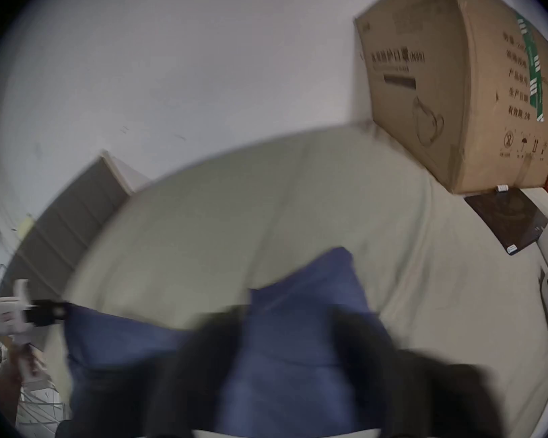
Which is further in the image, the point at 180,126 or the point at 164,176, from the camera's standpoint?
the point at 164,176

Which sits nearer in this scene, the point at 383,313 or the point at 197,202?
the point at 383,313

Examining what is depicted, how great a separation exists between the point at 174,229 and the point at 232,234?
0.210m

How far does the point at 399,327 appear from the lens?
16.9 centimetres

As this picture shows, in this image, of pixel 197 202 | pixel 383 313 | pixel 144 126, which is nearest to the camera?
pixel 383 313

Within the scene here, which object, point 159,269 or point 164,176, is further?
point 164,176

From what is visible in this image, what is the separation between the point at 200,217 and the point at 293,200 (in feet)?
0.800

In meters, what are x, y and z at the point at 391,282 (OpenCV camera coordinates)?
(0.157, 0.084, 0.214)

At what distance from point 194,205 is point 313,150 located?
41.0 cm

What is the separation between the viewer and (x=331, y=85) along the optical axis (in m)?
0.669

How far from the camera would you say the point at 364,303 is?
0.650 feet

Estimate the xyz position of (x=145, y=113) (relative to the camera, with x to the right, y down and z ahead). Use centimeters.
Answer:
(-67.5, -55.7, 75.8)

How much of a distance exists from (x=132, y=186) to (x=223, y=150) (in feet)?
2.411

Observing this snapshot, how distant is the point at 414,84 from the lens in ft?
1.014

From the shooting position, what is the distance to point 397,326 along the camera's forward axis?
0.560 feet

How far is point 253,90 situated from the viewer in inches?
27.93

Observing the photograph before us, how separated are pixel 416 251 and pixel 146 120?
3.930 ft

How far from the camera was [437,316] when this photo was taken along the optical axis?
15.6 cm

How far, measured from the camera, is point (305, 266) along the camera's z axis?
26.8 centimetres

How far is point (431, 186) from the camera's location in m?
0.320

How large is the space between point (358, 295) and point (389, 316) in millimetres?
50

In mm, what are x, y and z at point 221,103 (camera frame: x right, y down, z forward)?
(-243, -525, 753)

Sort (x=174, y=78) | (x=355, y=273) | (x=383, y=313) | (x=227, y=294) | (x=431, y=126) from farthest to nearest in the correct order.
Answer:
(x=174, y=78), (x=431, y=126), (x=227, y=294), (x=355, y=273), (x=383, y=313)
